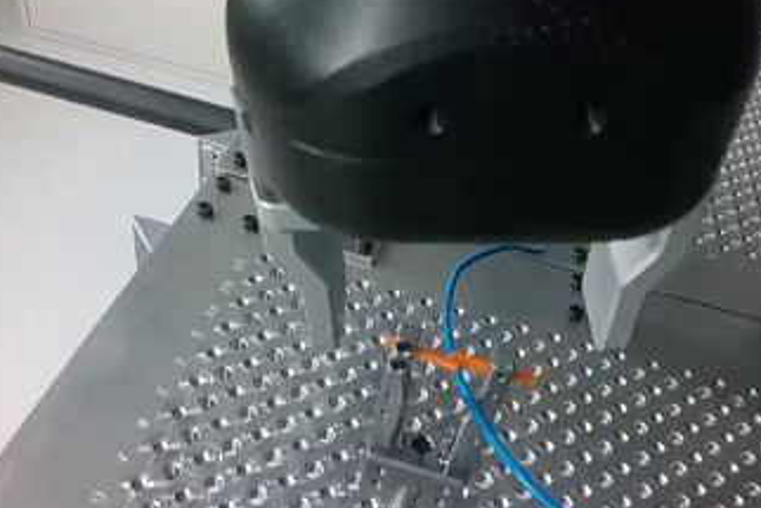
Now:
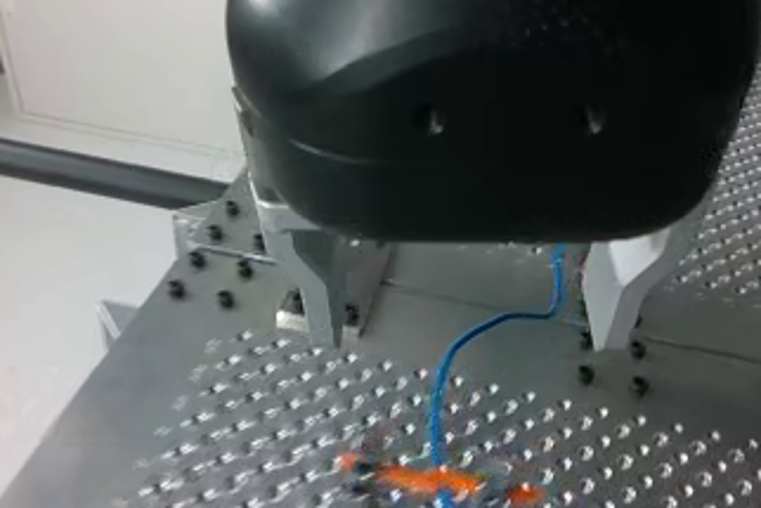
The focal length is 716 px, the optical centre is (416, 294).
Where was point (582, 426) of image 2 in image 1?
[568, 358]
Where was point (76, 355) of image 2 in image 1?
[80, 273]
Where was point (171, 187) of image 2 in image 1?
[195, 114]
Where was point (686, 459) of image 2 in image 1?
[659, 392]
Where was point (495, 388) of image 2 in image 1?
[493, 320]
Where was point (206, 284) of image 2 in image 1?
[233, 208]
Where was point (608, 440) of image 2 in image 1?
[591, 371]
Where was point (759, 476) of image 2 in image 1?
[722, 411]
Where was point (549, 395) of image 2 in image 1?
[541, 329]
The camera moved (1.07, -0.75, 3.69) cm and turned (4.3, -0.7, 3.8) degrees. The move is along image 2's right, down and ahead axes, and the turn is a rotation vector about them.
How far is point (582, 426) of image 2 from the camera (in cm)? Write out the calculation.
Match in image 1: (568, 358)
Lens distortion: small
Corrected for the turn = (568, 358) rotated by (-4.3, 0.7, -3.8) degrees = (584, 402)
Disparity in y = 402 - 426 = -24 px
Pixels from centre = 402 - 294 = 108 px
Depth = (focal length · move down - pixels from centre · move ahead) / disparity = (716 · (-0.75) - 108 · 3.69) / (-24) = (-537 - 398.52) / (-24) = -935.52 / (-24) = 39.0 cm
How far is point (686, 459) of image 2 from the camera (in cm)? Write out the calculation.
Match in image 1: (659, 392)
Lens distortion: small
Corrected for the turn = (659, 392) rotated by (-4.3, 0.7, -3.8) degrees = (680, 431)
Disparity in y = 431 - 459 = -28 px
Pixels from centre = 431 - 294 = 137 px
Depth = (focal length · move down - pixels from centre · move ahead) / disparity = (716 · (-0.75) - 137 · 3.69) / (-28) = (-537 - 505.53) / (-28) = -1042.53 / (-28) = 37.2 cm
